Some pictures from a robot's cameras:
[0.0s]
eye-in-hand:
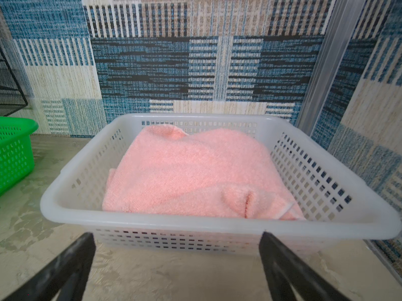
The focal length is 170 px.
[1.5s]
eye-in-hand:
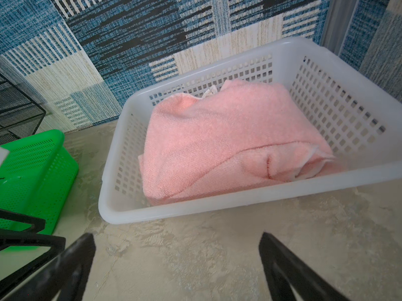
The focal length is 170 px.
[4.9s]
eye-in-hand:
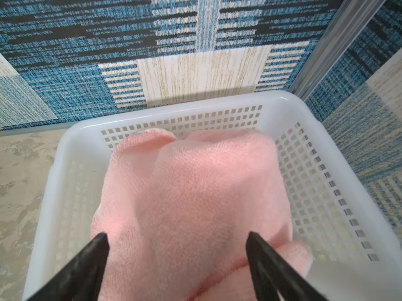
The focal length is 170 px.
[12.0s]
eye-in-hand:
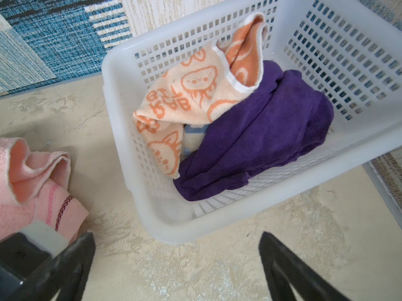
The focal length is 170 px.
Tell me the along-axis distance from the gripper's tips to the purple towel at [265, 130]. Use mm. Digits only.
128

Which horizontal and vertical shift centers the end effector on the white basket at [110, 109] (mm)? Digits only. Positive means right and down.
-81, -33

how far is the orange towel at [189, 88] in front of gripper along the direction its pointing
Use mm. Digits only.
160

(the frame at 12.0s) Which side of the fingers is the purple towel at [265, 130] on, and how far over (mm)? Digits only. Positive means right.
108

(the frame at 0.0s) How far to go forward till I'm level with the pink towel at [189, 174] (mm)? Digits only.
109

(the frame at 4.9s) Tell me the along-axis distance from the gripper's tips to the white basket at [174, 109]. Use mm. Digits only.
185

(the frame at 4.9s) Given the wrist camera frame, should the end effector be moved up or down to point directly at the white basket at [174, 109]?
up

